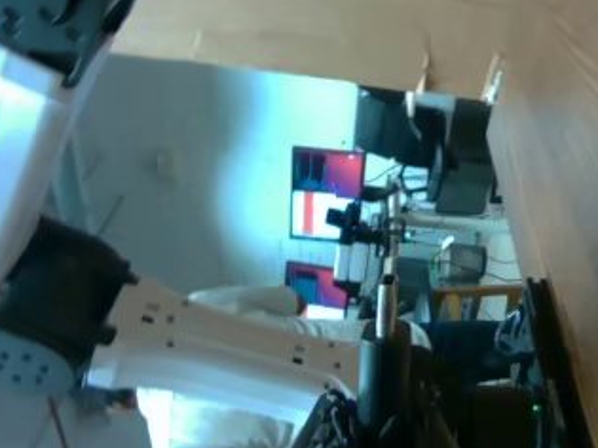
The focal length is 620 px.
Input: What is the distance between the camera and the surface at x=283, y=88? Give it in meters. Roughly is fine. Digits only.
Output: 4.36
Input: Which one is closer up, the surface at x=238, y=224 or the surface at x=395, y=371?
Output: surface at x=395, y=371
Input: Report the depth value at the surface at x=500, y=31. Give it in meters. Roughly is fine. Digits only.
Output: 0.81
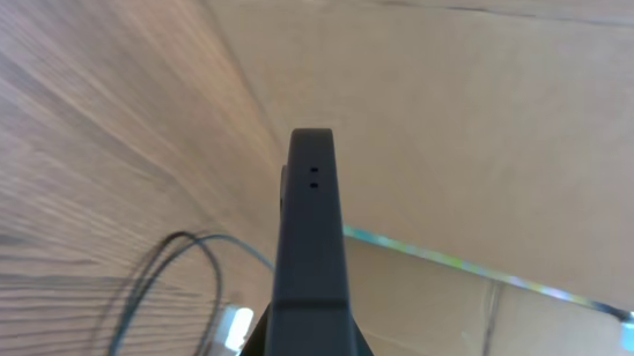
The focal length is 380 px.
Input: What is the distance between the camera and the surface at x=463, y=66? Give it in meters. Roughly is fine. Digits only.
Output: 0.34
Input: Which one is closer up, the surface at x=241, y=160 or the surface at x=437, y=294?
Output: surface at x=241, y=160
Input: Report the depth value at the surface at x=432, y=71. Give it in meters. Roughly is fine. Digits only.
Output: 0.36
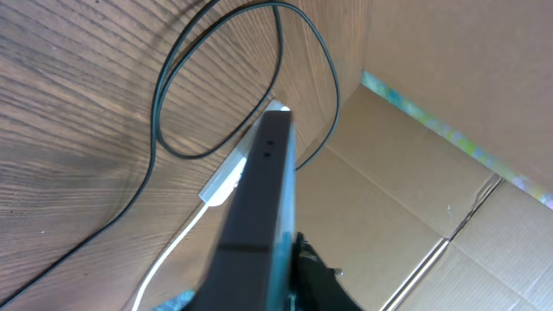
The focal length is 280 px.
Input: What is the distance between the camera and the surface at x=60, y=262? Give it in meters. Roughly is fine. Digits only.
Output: 0.30
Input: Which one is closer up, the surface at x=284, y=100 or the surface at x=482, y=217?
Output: surface at x=284, y=100
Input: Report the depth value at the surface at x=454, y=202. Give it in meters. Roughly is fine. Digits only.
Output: 0.71
